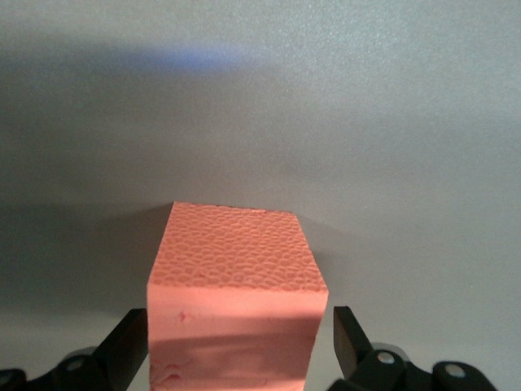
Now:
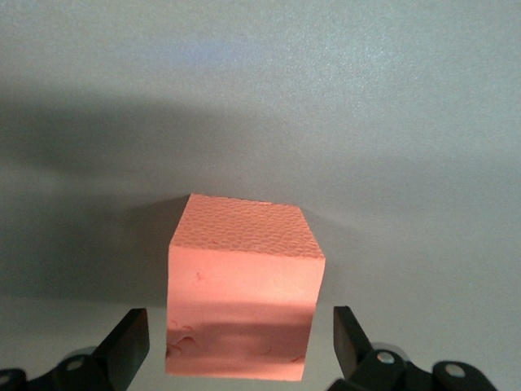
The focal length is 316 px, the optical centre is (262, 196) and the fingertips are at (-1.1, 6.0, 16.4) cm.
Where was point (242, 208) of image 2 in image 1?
[233, 221]
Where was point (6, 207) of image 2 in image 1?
out of view
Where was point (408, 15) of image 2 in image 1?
out of view
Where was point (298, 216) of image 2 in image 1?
[295, 228]
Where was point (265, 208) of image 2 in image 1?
[258, 219]
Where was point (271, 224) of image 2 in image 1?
[265, 242]
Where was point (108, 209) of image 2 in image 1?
[82, 221]
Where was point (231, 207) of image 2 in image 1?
[220, 219]
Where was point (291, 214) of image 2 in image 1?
[288, 226]
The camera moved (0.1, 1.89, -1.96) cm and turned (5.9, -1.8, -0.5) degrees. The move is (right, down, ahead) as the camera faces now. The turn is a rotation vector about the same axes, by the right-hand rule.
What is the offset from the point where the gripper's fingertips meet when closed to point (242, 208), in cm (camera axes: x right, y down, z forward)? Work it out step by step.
Match in image 1: (233, 221)
Lens distortion: small
With the camera's turn undone = (233, 221) rotated by (-5.9, 1.8, 0.5) degrees = (242, 254)
Parallax in y = 254 - 208 = 46 px
Pixels from centre = 254 - 196 = 58 px
Depth = (focal length × move down - pixels from centre × move ahead) / parallax = (316 × 1.89 - 58 × (-1.96)) / 46 = (597.24 - (-113.68)) / 46 = 710.92 / 46 = 15.5 cm
Right of the camera = (x - centre x) × depth / focal length = (242 - 262) × 15.5 / 316 = -1.0 cm
Down from the camera = (y - centre y) × depth / focal length = (208 - 196) × 15.5 / 316 = 0.6 cm
Offset = (right, down, depth) - fingertips = (-1.0, 0.6, 15.5) - (-1.1, 6.0, 16.4) = (0.1, -5.4, -0.9) cm
Between the fingers? no
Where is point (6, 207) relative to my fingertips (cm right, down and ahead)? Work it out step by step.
Match in image 1: out of view, so can't triangulate
Depth ≈ 16.1 cm
Right of the camera ≈ -13.2 cm
Down from the camera ≈ 0.5 cm
Offset = (right, down, depth) - fingertips = (-13.2, 0.5, 16.1) - (-1.1, 6.0, 16.4) = (-12.1, -5.5, -0.3) cm
Between the fingers? no
